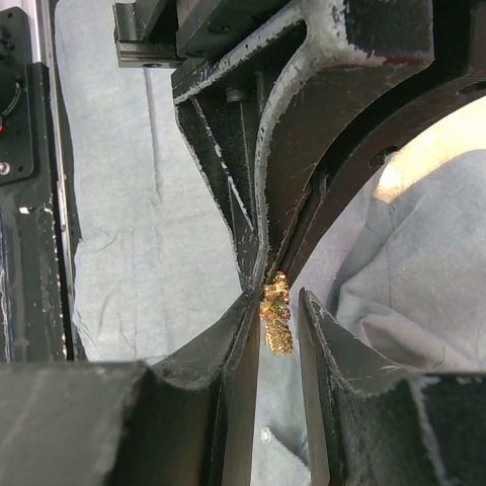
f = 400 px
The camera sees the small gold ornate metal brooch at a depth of 0.141 m.
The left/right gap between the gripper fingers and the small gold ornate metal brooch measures 0.002 m left.
